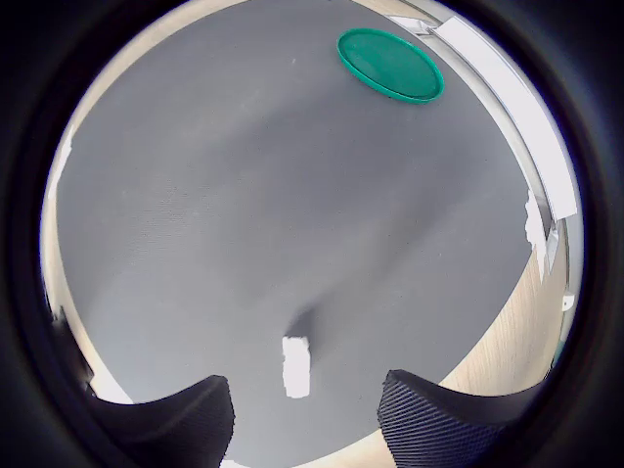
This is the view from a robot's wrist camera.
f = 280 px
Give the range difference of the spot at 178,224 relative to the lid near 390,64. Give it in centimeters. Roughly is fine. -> -2 cm
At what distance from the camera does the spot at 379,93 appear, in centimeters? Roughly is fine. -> 15 cm
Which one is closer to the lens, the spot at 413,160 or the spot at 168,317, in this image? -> the spot at 168,317
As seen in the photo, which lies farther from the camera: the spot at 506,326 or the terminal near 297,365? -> the spot at 506,326
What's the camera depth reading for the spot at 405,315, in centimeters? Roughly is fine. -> 14 cm
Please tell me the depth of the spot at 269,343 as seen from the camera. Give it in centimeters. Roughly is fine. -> 13 cm
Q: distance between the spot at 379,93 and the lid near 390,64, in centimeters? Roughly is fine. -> 4 cm
